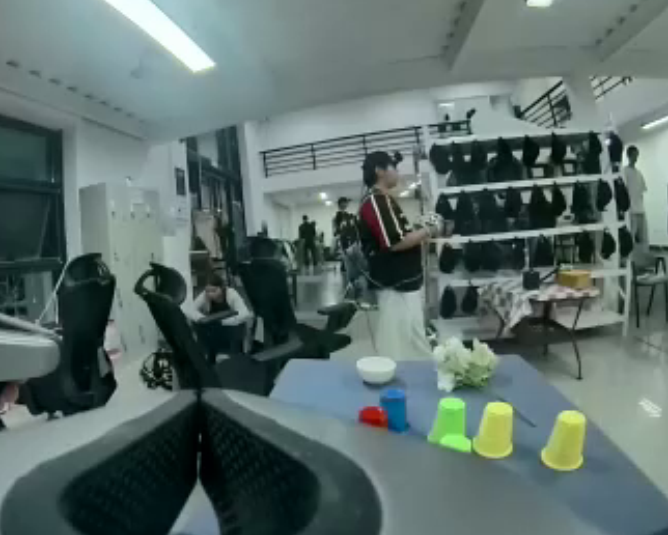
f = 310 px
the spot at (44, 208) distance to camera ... 2.25 metres
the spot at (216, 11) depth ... 1.83 metres
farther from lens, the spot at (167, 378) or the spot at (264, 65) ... The spot at (264, 65)
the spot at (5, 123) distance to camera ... 1.65 metres
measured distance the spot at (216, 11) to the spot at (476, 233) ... 2.81 metres
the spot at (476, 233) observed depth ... 2.89 metres
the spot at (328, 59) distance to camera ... 2.92 metres
